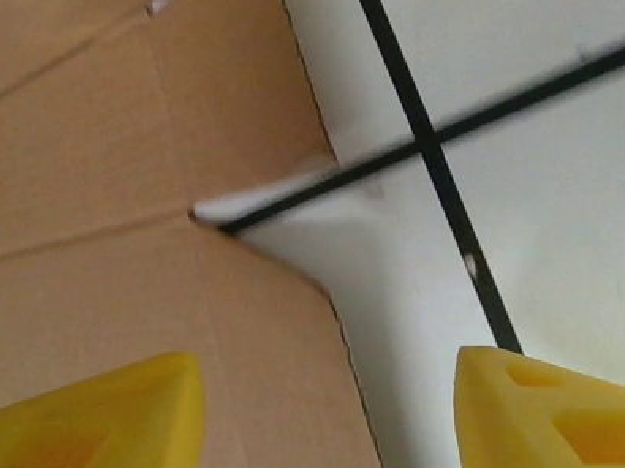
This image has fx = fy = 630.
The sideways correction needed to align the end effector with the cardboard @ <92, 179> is 6.2cm to the left.
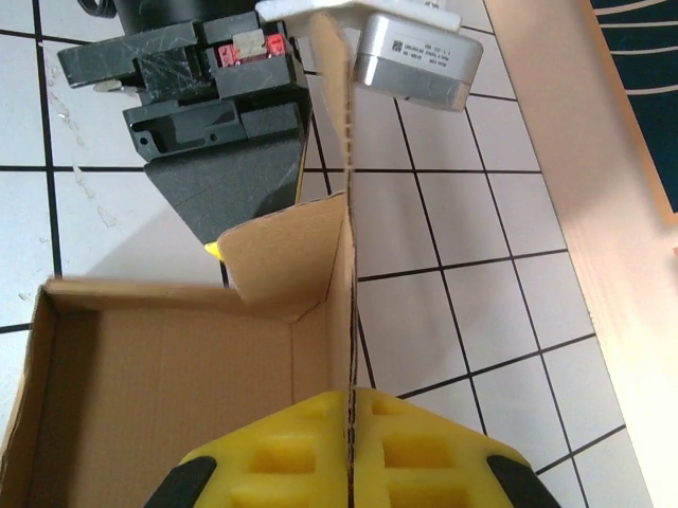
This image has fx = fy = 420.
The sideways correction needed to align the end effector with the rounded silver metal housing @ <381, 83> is 1.3cm to the right.
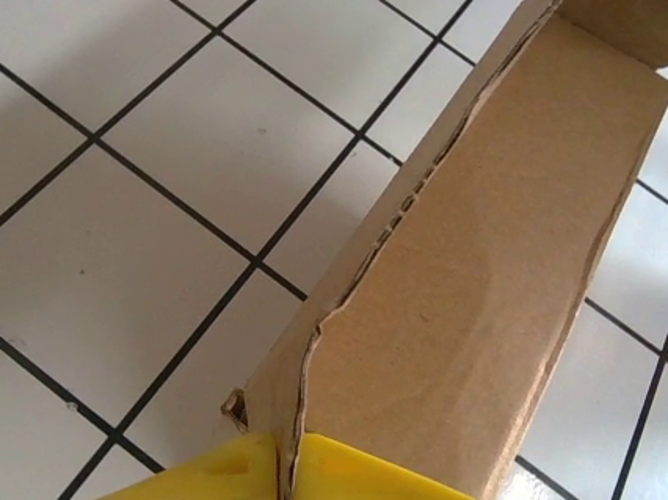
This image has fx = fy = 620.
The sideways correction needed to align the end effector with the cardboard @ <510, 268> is 5.1cm to the right.
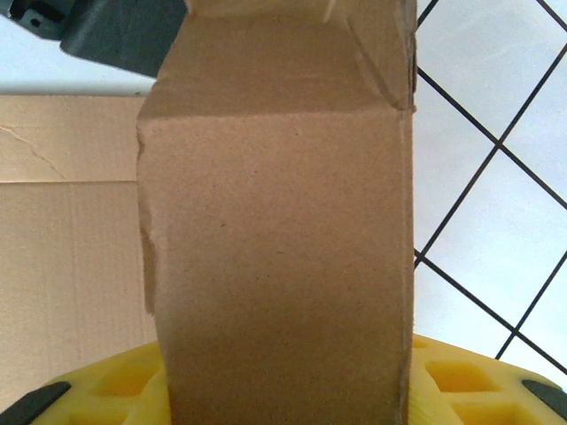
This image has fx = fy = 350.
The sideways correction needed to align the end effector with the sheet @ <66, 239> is 13.1cm to the left.
